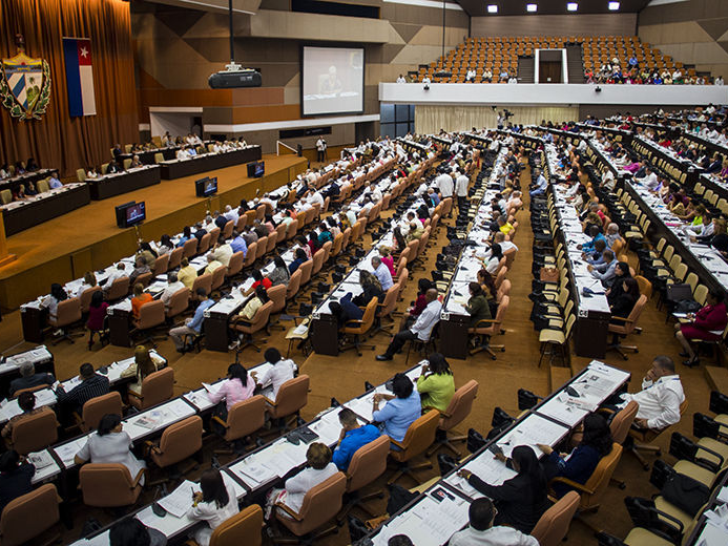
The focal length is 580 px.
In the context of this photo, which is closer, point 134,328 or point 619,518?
point 619,518

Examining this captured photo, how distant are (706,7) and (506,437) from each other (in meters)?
32.7

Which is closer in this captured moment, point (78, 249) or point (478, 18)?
point (78, 249)

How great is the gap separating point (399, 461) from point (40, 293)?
979 centimetres

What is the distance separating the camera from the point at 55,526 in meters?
5.69

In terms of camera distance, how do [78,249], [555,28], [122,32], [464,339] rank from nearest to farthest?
1. [464,339]
2. [78,249]
3. [122,32]
4. [555,28]

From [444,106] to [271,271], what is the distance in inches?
1007

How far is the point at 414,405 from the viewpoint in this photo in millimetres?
5992

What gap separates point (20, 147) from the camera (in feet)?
63.1

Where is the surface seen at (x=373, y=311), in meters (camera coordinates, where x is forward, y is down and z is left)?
(9.18, 0.61, -0.15)

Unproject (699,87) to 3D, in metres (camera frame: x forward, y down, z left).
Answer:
(27.97, -9.05, -16.37)

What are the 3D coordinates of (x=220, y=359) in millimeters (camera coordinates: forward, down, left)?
(9246, 1390, 2305)

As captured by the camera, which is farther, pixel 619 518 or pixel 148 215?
pixel 148 215

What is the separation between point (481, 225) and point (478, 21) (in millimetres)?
29378

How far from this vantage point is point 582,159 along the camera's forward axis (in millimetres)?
22257

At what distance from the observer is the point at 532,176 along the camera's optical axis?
21.4 meters

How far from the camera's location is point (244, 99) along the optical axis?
2785 centimetres

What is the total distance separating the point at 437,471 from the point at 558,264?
239 inches

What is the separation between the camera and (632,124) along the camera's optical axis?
2652 cm

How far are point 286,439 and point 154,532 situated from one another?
1.55 metres

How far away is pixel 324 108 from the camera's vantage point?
104ft

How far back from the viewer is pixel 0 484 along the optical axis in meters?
5.07

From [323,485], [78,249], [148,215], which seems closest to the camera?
[323,485]
